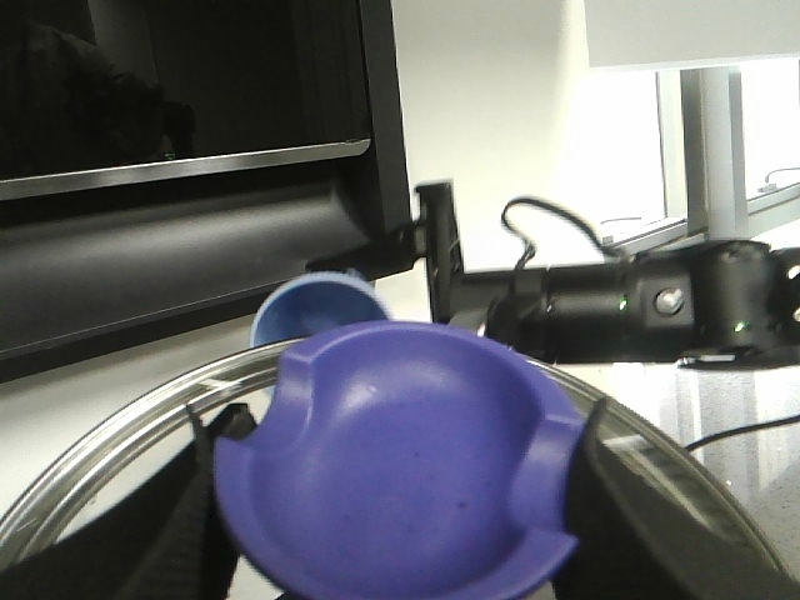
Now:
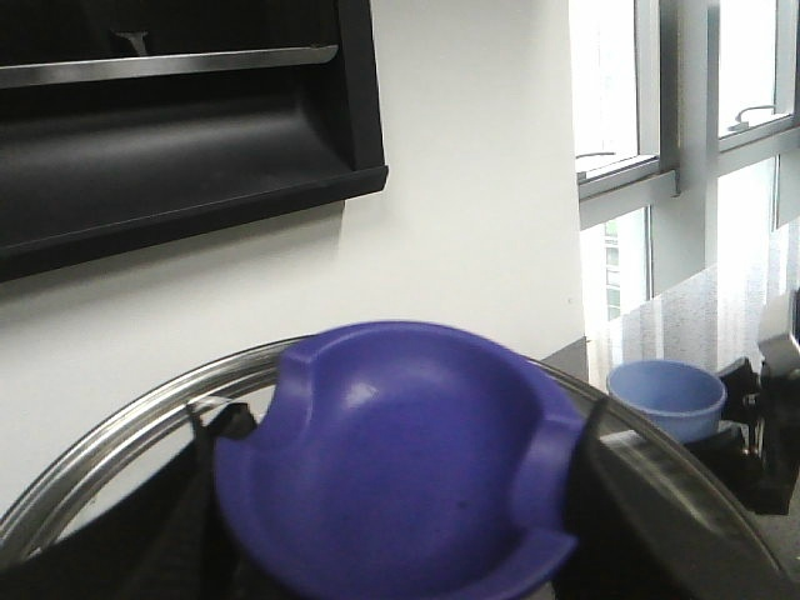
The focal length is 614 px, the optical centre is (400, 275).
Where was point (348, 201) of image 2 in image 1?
[378, 281]
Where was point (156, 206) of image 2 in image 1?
[202, 292]
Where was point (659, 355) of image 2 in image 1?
[697, 425]
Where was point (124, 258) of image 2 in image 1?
[170, 339]
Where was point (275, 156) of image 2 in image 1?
[311, 241]
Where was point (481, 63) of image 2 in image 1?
[505, 145]
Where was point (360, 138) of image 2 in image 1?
[390, 222]
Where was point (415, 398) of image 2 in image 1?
moved
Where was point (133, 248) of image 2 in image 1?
[179, 332]
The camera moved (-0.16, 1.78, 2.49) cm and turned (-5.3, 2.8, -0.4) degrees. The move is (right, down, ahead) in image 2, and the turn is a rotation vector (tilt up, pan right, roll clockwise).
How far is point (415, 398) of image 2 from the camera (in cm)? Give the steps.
Match in image 1: it moved, so can't triangulate
Depth ≈ 11.9 cm
